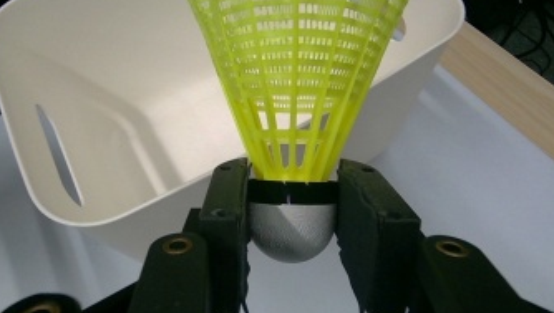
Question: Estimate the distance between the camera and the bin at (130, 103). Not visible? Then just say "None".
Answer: Depth: 335 mm.

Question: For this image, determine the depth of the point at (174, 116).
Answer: Depth: 350 mm.

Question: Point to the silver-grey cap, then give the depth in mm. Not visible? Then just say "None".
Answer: (291, 229), 91 mm

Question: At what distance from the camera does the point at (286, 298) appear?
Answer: Around 276 mm.

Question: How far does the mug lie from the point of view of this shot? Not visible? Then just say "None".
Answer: None

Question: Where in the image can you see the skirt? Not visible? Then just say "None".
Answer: (301, 53)

